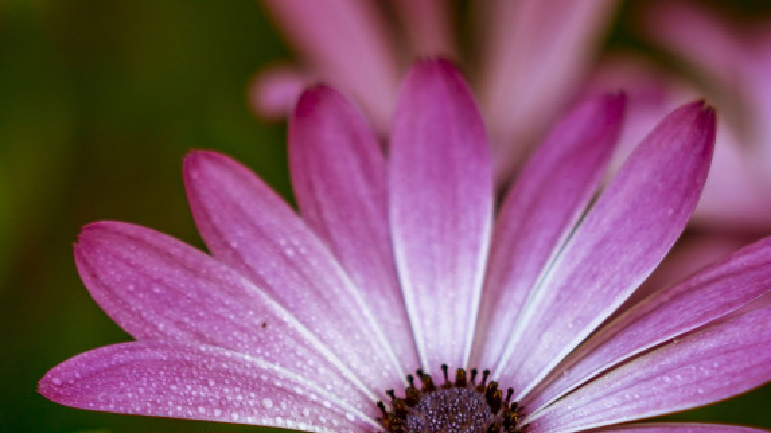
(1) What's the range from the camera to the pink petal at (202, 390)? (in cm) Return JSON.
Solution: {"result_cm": 12.3}
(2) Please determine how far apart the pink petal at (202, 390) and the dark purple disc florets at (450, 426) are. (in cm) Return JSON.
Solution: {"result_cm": 2.3}
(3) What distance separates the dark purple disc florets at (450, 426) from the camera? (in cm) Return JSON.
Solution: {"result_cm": 13.7}
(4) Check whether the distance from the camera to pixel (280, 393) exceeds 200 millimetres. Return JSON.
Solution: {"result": false}
